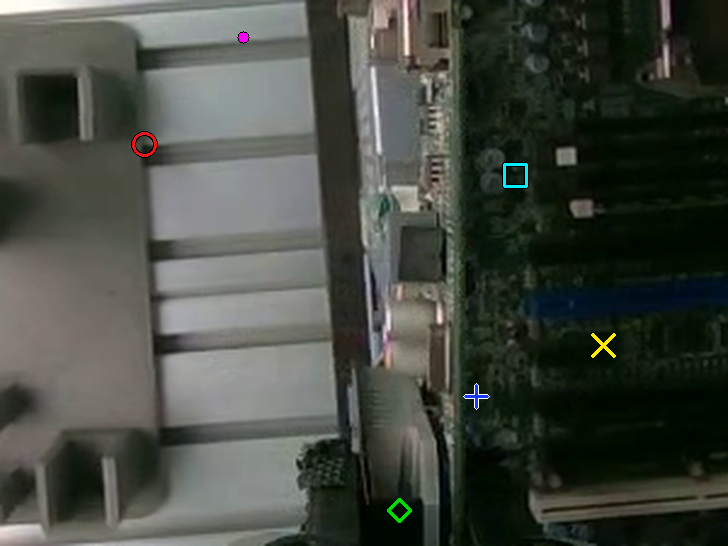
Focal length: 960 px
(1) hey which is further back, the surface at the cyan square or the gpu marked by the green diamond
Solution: the surface at the cyan square
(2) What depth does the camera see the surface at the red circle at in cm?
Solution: ~39.2 cm
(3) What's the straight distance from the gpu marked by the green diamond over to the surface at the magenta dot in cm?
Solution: ~28.7 cm
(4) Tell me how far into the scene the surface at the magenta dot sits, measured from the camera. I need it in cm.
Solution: ~38.6 cm
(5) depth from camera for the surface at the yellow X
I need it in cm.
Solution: ~39.2 cm
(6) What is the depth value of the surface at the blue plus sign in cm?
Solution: ~39.4 cm
